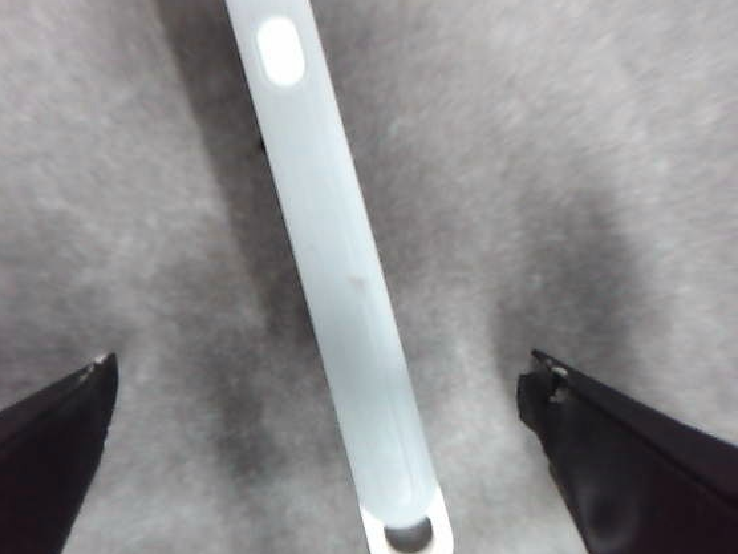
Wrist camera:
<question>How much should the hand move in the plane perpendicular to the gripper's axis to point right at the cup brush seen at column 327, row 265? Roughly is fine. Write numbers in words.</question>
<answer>zero centimetres to the left; two centimetres up</answer>
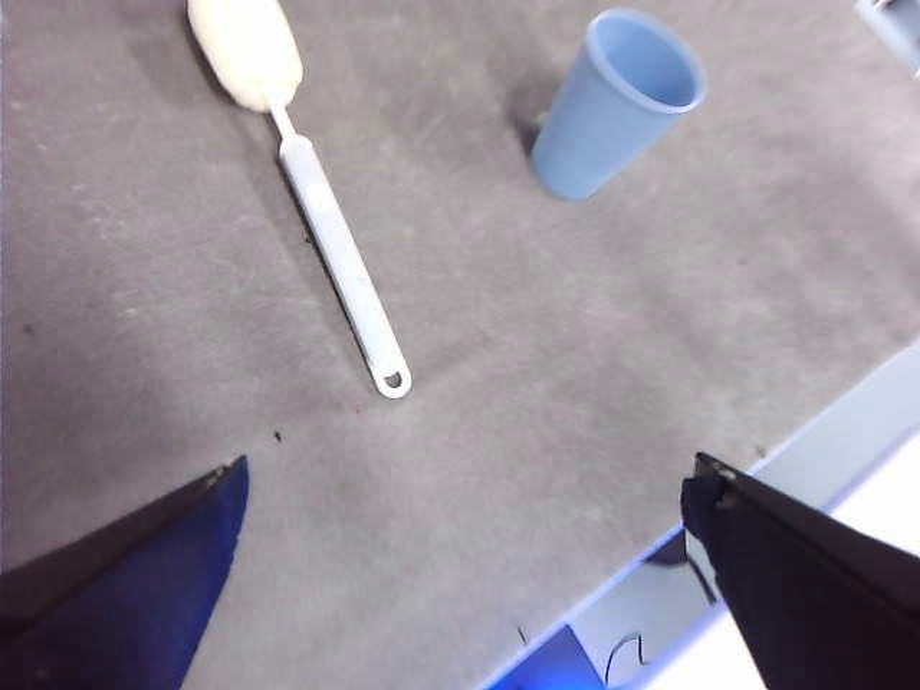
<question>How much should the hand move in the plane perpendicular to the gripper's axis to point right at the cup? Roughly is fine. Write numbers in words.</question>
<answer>nine centimetres to the right; seven centimetres up</answer>
